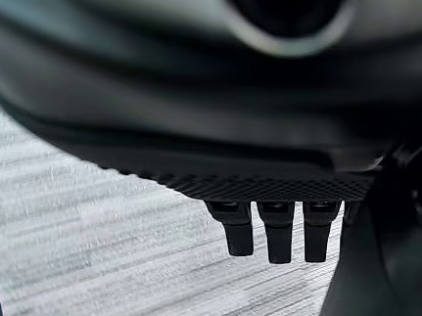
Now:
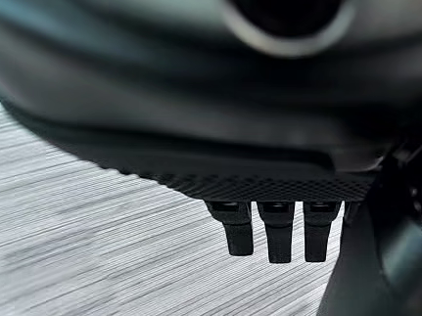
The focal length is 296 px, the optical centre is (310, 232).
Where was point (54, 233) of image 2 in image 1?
hidden
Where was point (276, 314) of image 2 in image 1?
hidden
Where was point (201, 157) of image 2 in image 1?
on the gripper
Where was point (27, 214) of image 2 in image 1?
hidden
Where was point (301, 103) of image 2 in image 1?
on the gripper
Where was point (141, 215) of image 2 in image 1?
hidden
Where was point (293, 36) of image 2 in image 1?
on the gripper
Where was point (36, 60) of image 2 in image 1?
on the gripper
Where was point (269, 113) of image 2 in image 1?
on the gripper
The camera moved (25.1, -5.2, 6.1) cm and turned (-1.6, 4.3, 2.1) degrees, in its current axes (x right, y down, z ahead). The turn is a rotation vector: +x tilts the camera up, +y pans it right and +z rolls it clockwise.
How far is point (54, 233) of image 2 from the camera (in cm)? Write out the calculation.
Same point in image 1: hidden, so can't triangulate
Depth ≈ 56.9 cm
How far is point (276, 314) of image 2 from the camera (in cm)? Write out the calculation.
Same point in image 1: hidden, so can't triangulate
Depth ≈ 61.3 cm
